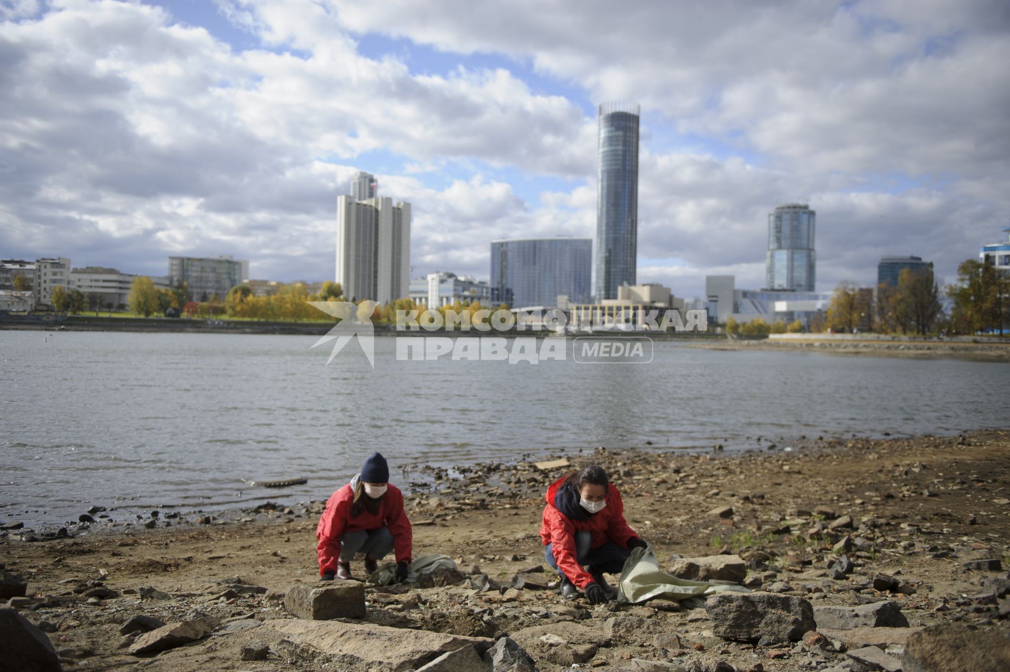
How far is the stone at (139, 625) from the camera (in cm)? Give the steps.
Edge pixels: (119, 629), (165, 623)
Actual size ≈ 35.7 cm
Size in pixels = √((165 − 119)² + (629 − 623)²) = 46 px
Focal length ≈ 640 px
Distance = focal length × actual size / size in pixels = 640 × 35.7 / 46 = 496.7 cm
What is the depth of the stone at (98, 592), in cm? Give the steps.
Edge pixels: (81, 594), (119, 594)
Actual size ≈ 36.1 cm
Size in pixels = 119 − 81 = 38 px
Distance = focal length × actual size / size in pixels = 640 × 36.1 / 38 = 608.0 cm
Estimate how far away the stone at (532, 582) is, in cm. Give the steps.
Edge pixels: (512, 581), (548, 582)
Actual size ≈ 37.3 cm
Size in pixels = √((548 − 512)² + (582 − 581)²) = 36 px
Distance = focal length × actual size / size in pixels = 640 × 37.3 / 36 = 663.1 cm
